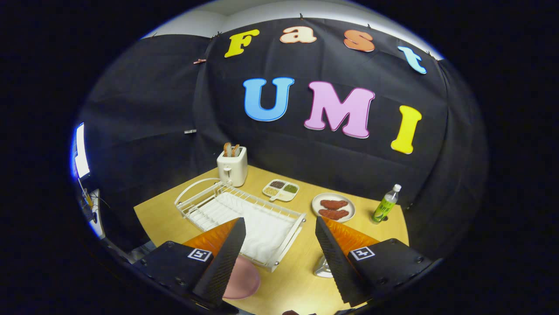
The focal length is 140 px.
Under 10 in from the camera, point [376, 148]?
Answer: Nope.
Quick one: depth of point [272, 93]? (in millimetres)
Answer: The depth is 736 mm.
